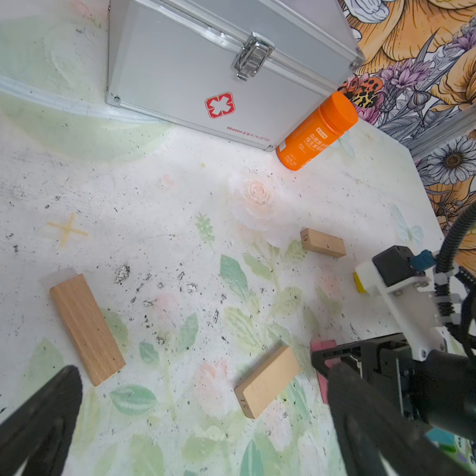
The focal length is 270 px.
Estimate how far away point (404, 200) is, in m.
0.608
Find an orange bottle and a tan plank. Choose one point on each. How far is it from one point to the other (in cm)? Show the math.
Orange bottle: pixel (333, 118), depth ≈ 35.2 cm
Tan plank: pixel (79, 311), depth ≈ 20.4 cm
Difference across the image ≈ 32.9 cm
Depth difference = 35.2 - 20.4 = 14.8 cm
Total distance = √(difference across the image² + depth difference²) = √(32.9² + 14.8²) = 36.1 cm
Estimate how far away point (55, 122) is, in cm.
26.8
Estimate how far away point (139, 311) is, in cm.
23.9
